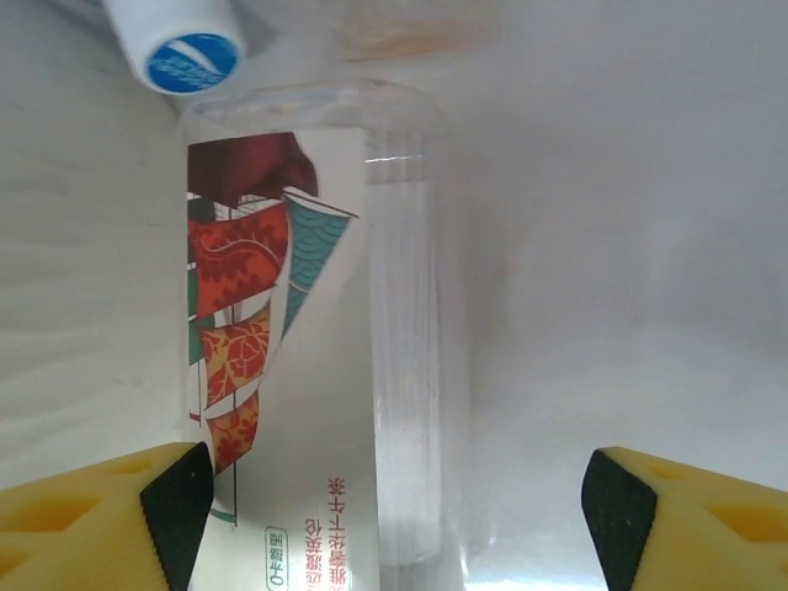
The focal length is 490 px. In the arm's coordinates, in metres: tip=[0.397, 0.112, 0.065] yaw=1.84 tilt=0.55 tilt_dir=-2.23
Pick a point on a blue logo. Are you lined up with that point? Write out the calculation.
Blue logo: pixel (185, 37)
Where the gripper would land: (398, 468)
Gap right in the image ≈ -0.059 m
Gap up in the image ≈ 0.097 m
Image right, in the arm's axes = (cos(yaw), sin(yaw)) = (cos(1.84), sin(1.84)) = (-0.266, 0.964)
Image up, in the arm's axes = (-sin(yaw), cos(yaw)) = (-0.964, -0.266)
Move = gap right · image right + gap up · image up = -0.059 · (-0.266, 0.964) + 0.097 · (-0.964, -0.266) = (-0.078, -0.083) m
Target = tip + move = (0.397, 0.112) + (-0.078, -0.083) = (0.319, 0.029) m
Distance to move = √((-0.078)² + (-0.083)²) = 0.114 m
Lined up (within 0.02 m)? 0.114 ≥ 0.02, so no
